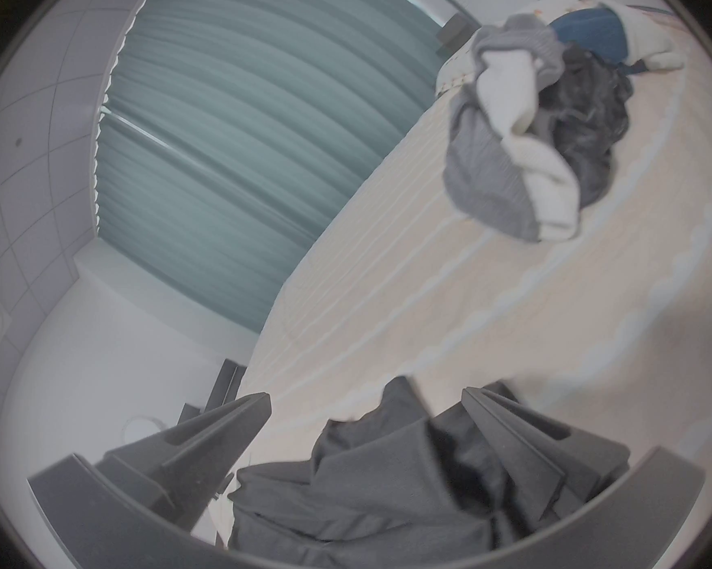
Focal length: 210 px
Input: How far into the scene is pixel [279, 287], counting from the camera? Tell me briefly.
Output: 6.6ft, roughly.
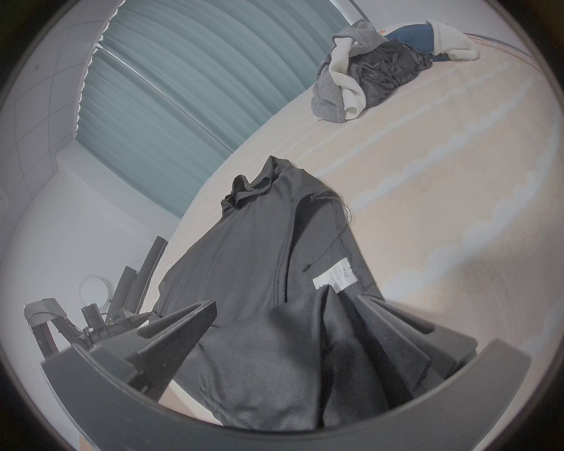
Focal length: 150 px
Input: How far into the scene is pixel [347, 165], counting from the camera? Tell me briefly.
Output: 0.5ft, roughly.
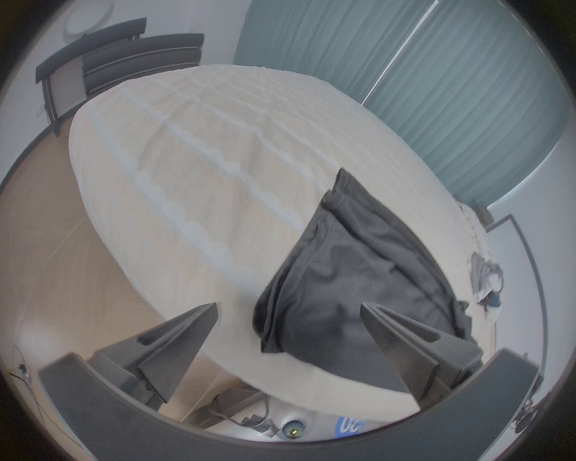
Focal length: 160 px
Input: How far into the scene is pixel [292, 213], counting from the camera? Tell me briefly.
Output: 0.5ft, roughly.
